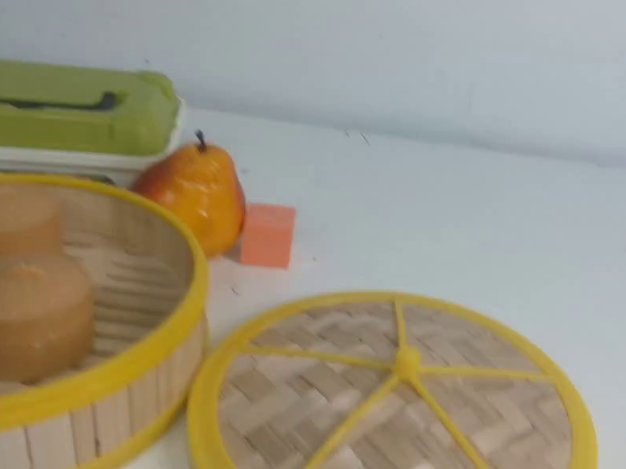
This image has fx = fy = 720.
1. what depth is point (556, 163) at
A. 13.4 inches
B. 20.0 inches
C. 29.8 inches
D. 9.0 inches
C
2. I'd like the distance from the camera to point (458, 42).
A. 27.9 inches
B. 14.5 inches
A
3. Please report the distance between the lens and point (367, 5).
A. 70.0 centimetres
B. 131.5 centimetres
A
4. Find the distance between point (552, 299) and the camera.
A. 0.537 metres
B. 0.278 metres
A
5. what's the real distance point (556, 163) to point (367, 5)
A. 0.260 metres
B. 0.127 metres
A
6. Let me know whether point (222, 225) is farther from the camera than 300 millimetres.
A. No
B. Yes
B
